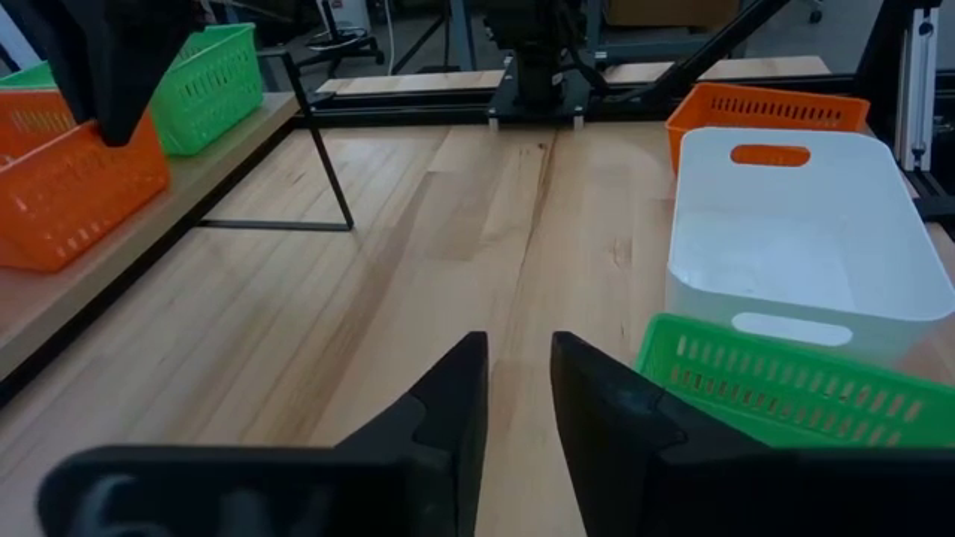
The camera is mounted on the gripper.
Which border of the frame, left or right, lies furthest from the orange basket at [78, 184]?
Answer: right
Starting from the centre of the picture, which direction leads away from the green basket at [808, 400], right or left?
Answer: left
